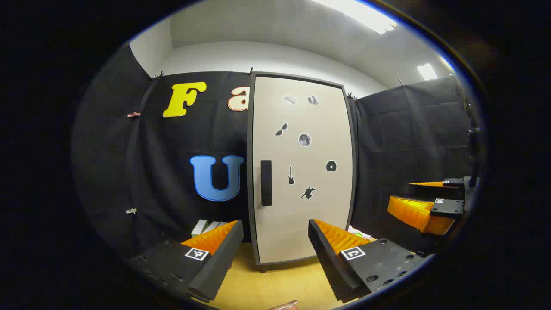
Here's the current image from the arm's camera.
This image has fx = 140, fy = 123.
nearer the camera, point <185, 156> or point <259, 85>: point <259, 85>
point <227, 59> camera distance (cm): 77.6
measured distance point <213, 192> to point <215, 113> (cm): 45.1
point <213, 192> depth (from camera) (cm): 60.6
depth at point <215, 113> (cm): 62.2
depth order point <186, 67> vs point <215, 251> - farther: point <186, 67>
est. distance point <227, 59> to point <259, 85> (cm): 87.6
